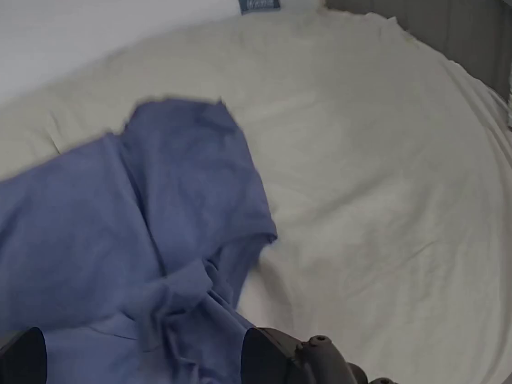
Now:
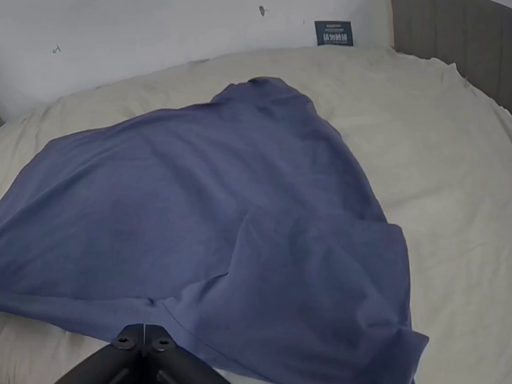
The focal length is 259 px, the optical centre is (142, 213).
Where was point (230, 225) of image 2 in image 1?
[132, 271]
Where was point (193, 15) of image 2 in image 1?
[105, 5]
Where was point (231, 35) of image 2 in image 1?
[148, 18]
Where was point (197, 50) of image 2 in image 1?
[114, 40]
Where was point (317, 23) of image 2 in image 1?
out of view
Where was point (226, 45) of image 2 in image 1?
[144, 29]
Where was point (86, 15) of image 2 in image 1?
out of view
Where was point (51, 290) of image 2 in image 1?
out of view
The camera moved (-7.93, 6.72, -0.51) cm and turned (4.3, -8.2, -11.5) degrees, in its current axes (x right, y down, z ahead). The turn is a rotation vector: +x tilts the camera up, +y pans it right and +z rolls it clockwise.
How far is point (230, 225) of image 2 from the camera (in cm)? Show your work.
Match in image 1: (132, 271)
Lens distortion: small
Corrected for the turn = (132, 271) rotated by (-4.3, 8.2, 11.5) degrees = (155, 292)
Shift in x = 155 − 230 = -75 px
Pixels from centre = 155 − 142 = 13 px
Depth = (focal length × move right − pixels from centre × move ahead) ÷ shift = (259 × (-7.93) − 13 × (-0.51)) ÷ (-75) = (-2053.87 − (-6.63)) ÷ (-75) = -2047.24 ÷ (-75) = 27.3 cm
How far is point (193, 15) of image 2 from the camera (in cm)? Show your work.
Match in image 1: (105, 5)
Lens distortion: too large to triangulate
Depth ≈ 85.8 cm
